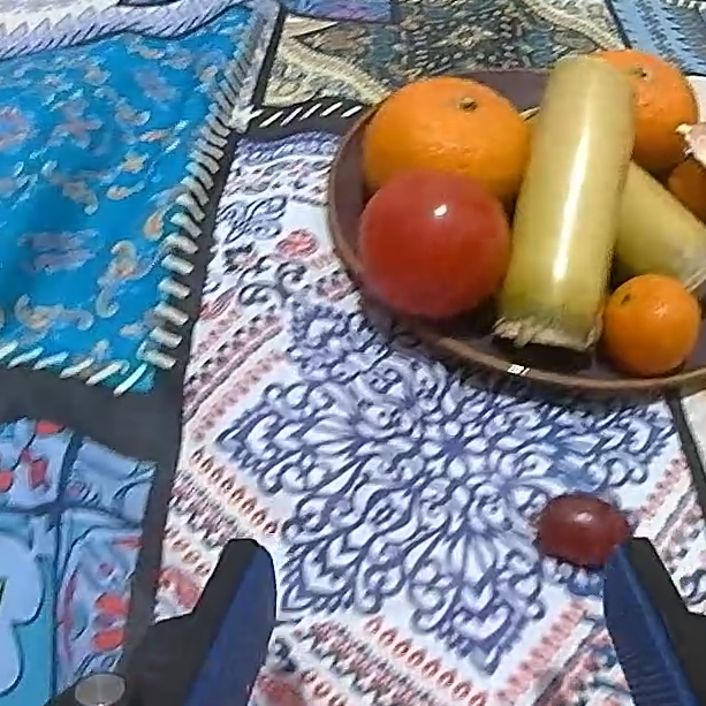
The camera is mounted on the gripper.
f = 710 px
<question>To place a cup beside the small orange at pixel (x=648, y=319) on the side away from the red tomato at pixel (x=431, y=230), should it go left or right of the small orange at pixel (x=648, y=319) in the image?</question>
<answer>right</answer>
<question>To have a horizontal scan of the image reach the small orange at pixel (x=648, y=319) before the red tomato at pixel (x=431, y=230), should it begin at the left or right edge?</question>
<answer>right</answer>
